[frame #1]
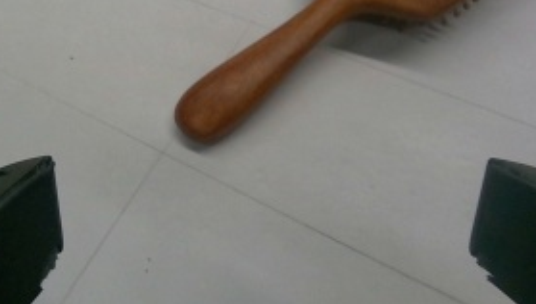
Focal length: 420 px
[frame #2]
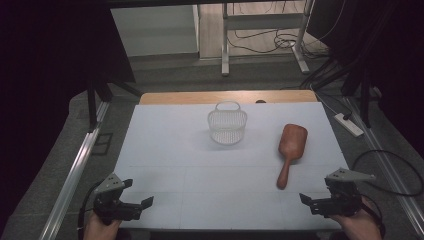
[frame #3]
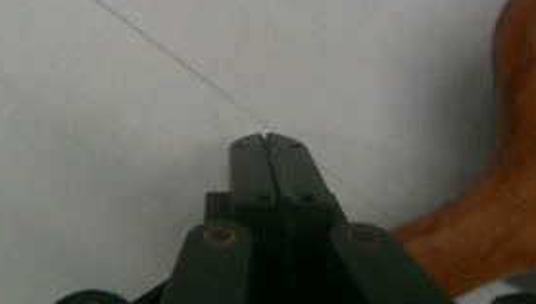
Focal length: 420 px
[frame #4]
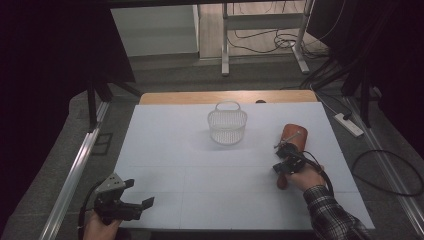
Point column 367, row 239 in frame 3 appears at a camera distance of 2.8 inches.
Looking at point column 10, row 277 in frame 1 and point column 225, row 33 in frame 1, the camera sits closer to point column 10, row 277 in frame 1.
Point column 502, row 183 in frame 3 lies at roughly 3.4 inches from the camera.
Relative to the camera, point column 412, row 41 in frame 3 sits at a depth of 4.6 inches.
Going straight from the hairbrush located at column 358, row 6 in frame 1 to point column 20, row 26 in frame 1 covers 7.7 inches.
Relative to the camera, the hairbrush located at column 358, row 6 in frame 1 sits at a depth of 8.1 inches.
